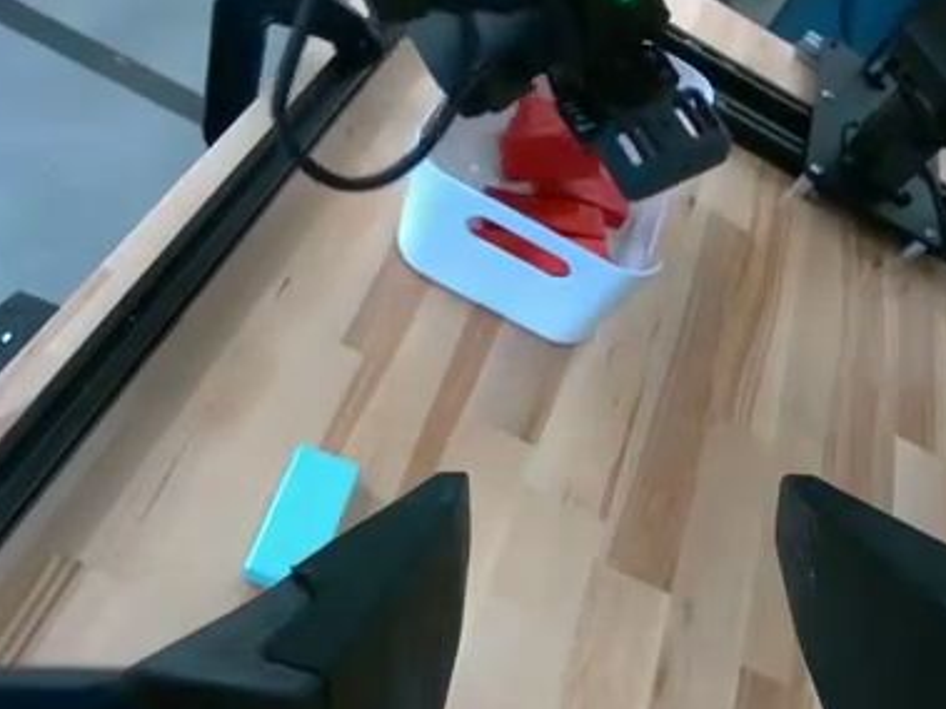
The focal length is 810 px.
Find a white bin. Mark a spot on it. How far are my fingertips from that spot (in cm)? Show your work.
Where the fingertips would meet: at (639, 516), depth ≈ 11.0 cm
White bin: at (555, 305), depth ≈ 43.7 cm
Forward = object depth - fingertip depth = 43.7 - 11.0 = 32.7 cm
Right of the fingertips ≈ -1.5 cm
Down from the fingertips ≈ -5.6 cm
Straight-line distance = √(forward² + right² + down²) = √(32.7² + (-1.5)² + (-5.6)²) = 33.2 cm
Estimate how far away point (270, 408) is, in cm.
38.0
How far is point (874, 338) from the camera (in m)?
0.58
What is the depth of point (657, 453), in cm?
45.5
